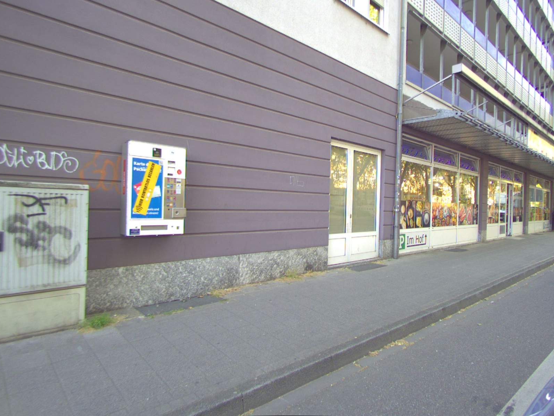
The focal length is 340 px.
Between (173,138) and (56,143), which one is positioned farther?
(173,138)

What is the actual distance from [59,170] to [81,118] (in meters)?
0.59

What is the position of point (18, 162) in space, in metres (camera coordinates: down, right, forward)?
(-0.43, -2.51, 3.44)

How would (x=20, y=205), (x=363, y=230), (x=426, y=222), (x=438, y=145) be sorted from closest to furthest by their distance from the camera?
(x=20, y=205)
(x=363, y=230)
(x=426, y=222)
(x=438, y=145)

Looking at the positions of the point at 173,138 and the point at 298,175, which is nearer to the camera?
the point at 173,138

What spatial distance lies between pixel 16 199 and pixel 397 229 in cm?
711

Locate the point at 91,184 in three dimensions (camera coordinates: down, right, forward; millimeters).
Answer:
(-248, -2033, 3858)

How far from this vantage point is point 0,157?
3.34 meters

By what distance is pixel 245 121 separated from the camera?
5170 mm

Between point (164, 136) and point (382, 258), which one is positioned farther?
point (382, 258)

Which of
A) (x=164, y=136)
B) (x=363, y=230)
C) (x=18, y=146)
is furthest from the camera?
(x=363, y=230)

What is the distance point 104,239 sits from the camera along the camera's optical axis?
13.0ft

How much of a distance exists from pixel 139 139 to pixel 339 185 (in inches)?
160

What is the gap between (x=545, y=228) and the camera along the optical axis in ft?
62.8

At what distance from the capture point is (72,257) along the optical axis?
346 centimetres

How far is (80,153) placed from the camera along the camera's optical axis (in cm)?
376

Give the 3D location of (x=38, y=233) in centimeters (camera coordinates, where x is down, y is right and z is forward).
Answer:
(23, -219, 325)

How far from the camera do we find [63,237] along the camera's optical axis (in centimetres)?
340

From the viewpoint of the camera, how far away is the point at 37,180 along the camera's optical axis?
3.37m

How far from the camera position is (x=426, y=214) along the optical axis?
31.0 ft

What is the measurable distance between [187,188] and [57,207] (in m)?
1.55

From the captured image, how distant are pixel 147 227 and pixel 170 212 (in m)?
0.31

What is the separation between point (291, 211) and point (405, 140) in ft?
17.1
